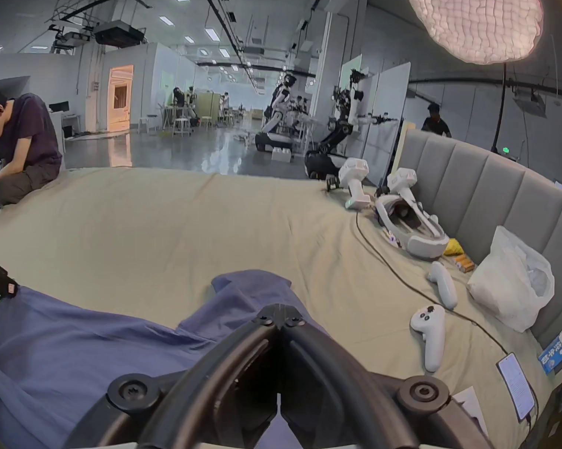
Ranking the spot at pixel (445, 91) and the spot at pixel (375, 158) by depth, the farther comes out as the spot at pixel (445, 91).
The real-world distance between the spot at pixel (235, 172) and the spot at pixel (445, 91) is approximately 8.38 m.
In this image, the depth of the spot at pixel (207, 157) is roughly 3.07 m.
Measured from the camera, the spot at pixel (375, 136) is 2.72 m away.
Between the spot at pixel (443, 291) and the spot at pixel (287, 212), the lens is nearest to the spot at pixel (443, 291).
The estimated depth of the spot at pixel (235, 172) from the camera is 2.56 m.
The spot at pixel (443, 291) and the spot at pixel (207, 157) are 3.33 m apart.
